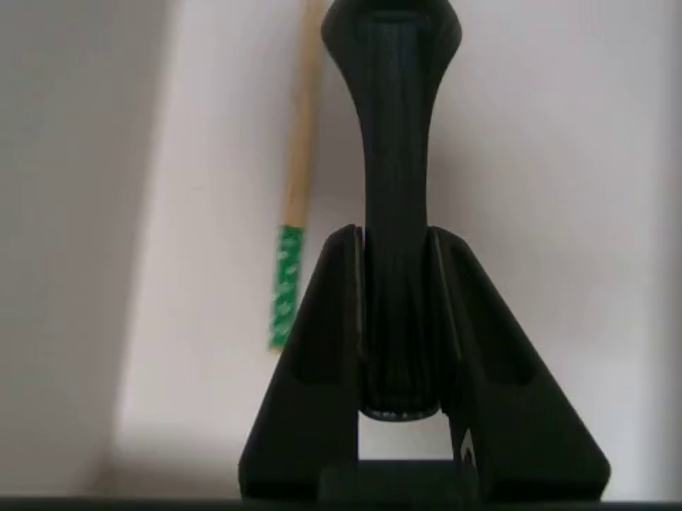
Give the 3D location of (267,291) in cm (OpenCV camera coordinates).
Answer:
(-4.3, 2.1, 27.4)

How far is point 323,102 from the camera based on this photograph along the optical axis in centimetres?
27.3

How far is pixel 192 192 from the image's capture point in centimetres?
28.4

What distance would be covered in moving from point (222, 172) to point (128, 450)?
0.577 feet

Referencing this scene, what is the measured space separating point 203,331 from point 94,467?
0.325 feet

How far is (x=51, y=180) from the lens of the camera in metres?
0.222

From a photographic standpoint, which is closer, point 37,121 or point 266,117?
point 37,121

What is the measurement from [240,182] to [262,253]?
0.045 metres

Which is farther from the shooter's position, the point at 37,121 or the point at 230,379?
the point at 230,379

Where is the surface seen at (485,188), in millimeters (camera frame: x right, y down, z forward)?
(81, -38, 257)

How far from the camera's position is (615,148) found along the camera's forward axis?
246 millimetres

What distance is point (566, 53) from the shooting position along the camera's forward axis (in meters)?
0.251

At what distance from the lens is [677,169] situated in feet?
0.790

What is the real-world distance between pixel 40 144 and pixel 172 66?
104 millimetres

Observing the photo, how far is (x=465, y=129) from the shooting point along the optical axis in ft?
0.852

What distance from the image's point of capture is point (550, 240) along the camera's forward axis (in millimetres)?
250

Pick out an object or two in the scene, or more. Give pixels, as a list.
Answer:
- spoon (394, 85)
